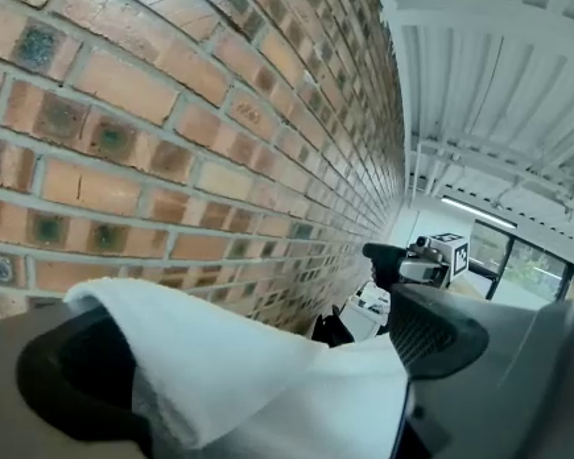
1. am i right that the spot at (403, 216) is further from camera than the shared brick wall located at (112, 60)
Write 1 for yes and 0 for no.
1
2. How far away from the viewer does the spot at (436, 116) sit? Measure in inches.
Roughly 60.7 inches from the viewpoint.
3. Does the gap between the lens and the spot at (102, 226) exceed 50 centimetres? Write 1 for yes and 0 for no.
0
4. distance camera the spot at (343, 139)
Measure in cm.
Around 57.0 centimetres.
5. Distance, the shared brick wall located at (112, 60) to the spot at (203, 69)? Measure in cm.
It's about 11.3 centimetres.
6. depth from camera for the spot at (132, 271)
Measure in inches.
The spot at (132, 271) sits about 9.5 inches away.
